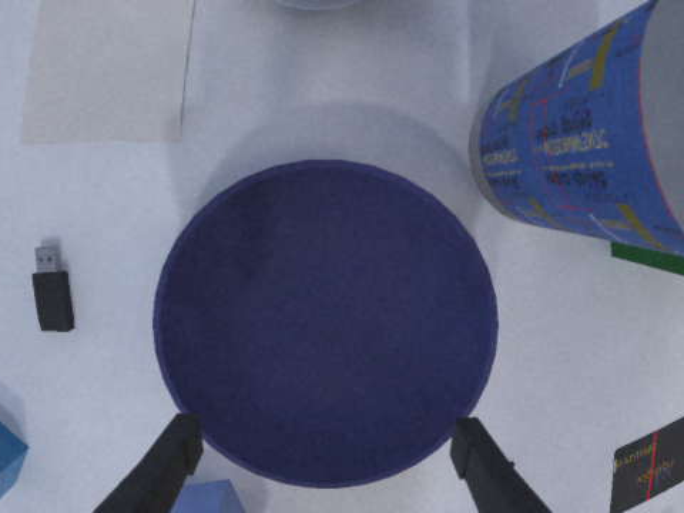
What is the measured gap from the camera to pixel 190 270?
16.2 centimetres

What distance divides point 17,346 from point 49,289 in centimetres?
4.7

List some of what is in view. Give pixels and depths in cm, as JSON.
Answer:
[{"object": "bottle", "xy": [646, 134], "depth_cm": 6.6}, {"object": "USB stick", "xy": [52, 291], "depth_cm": 17.7}, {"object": "bowl", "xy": [325, 322], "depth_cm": 18.3}, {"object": "card", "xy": [664, 458], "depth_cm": 20.2}, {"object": "tile", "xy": [107, 71], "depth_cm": 16.8}]

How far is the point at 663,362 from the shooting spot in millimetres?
194

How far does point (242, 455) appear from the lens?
0.167 m

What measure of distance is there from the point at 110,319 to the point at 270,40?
0.466 ft

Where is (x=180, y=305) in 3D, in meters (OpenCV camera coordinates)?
(-0.062, 0.019, 0.164)

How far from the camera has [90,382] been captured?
0.191 m

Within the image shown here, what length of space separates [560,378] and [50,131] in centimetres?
26.5

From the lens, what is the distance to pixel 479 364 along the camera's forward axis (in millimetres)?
163

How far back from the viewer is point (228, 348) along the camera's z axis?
0.181 meters

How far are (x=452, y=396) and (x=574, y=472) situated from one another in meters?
0.107

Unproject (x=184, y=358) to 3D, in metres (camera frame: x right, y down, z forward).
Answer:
(-0.062, 0.040, 0.167)

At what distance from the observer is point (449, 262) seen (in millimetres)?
166

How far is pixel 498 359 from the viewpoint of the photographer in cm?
19.1
